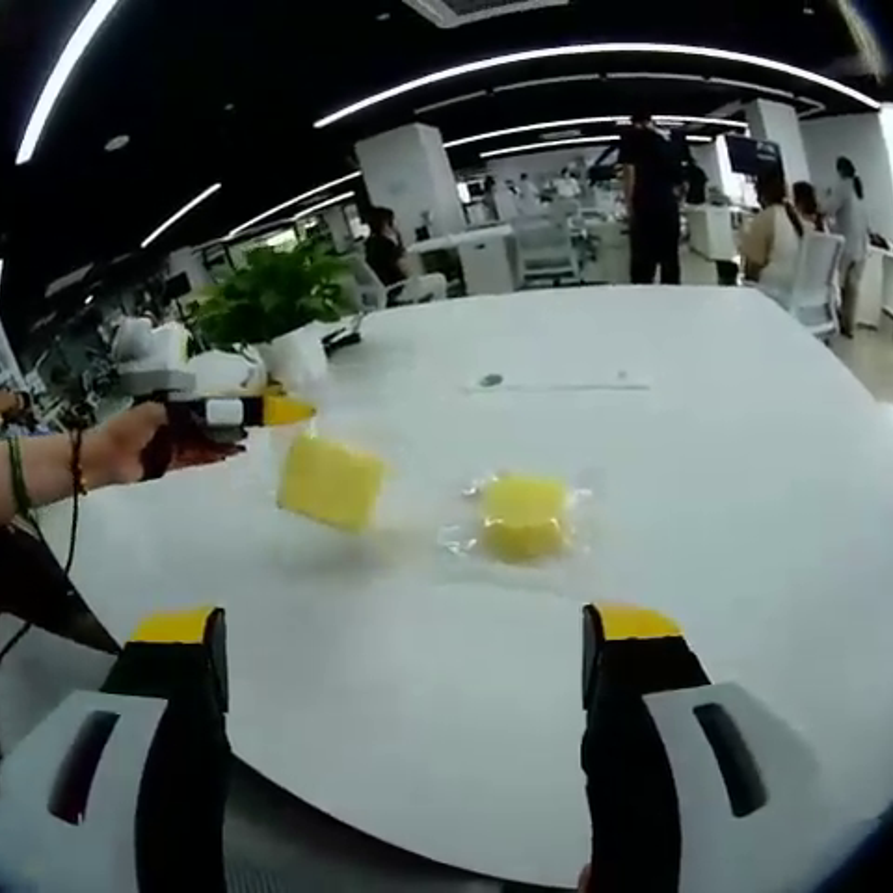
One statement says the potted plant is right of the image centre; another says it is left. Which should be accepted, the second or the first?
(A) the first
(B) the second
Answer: (B) the second
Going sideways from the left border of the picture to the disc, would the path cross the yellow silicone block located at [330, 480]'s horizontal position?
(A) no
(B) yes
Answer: (B) yes
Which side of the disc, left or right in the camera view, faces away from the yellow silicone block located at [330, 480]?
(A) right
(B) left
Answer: (A) right
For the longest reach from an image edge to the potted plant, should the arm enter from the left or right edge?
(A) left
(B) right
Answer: (B) right
